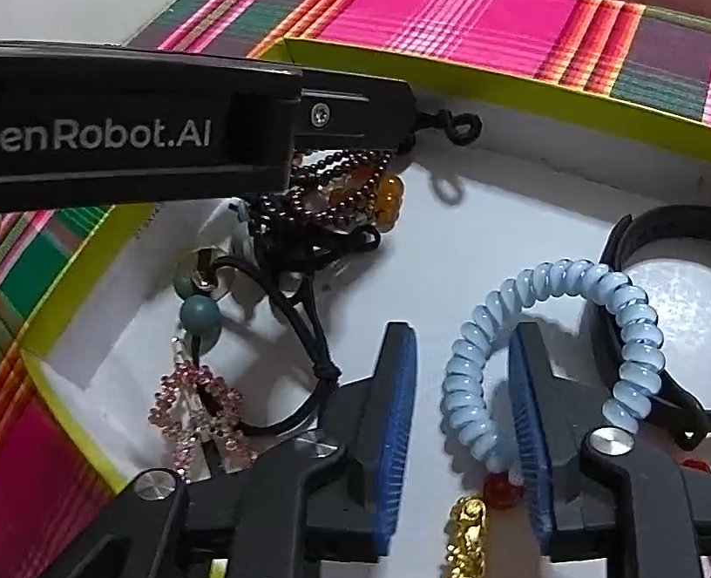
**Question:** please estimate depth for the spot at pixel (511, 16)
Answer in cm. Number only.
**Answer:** 21.0

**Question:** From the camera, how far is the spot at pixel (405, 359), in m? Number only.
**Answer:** 0.112

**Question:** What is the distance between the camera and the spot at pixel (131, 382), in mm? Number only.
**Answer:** 170

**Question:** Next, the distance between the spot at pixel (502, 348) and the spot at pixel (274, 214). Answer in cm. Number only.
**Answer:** 7.5

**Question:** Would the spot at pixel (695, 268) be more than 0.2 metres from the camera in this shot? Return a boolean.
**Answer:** False

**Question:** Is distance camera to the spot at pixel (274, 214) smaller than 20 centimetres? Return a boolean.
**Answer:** True

